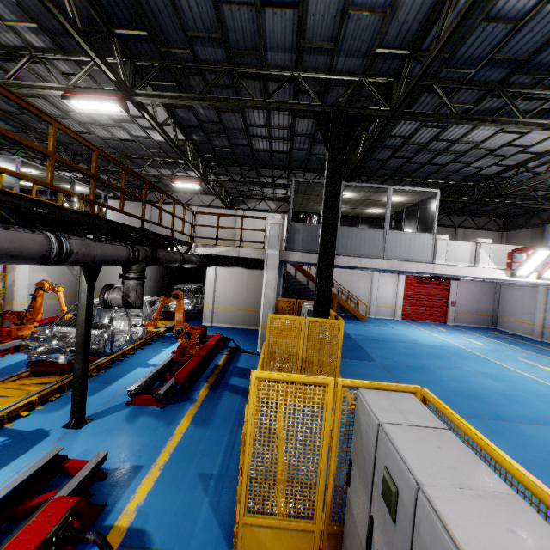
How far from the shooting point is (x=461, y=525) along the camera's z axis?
1.46 m

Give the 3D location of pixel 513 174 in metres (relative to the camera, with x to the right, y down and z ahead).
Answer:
(11.08, -4.65, 12.77)

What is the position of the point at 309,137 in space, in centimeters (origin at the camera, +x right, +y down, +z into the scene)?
(148, -585, 1166)

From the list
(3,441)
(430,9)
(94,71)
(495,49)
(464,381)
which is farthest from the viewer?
(464,381)

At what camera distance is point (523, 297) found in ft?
67.1

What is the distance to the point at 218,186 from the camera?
18.8m

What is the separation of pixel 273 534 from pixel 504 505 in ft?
8.96

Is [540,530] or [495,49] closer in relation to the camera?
[540,530]

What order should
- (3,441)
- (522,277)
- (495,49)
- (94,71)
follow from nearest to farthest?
(3,441) < (495,49) < (94,71) < (522,277)

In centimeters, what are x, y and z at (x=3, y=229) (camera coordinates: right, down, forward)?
(-315, -52, 320)

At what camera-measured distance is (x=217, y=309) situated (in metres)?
15.1

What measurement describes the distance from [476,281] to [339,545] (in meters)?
25.5

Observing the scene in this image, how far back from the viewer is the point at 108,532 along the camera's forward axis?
344cm

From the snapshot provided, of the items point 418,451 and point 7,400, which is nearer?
point 418,451

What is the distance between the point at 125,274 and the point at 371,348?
1121 cm

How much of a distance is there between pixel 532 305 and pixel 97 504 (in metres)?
26.3

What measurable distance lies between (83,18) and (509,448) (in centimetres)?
1410

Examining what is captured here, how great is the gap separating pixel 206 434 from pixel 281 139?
449 inches

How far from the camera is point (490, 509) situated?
1.58 metres

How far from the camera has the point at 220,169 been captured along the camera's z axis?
16938mm

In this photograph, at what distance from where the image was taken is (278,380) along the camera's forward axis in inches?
126

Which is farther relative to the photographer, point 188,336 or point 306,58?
point 188,336

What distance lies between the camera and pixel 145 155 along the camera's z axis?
15562 mm
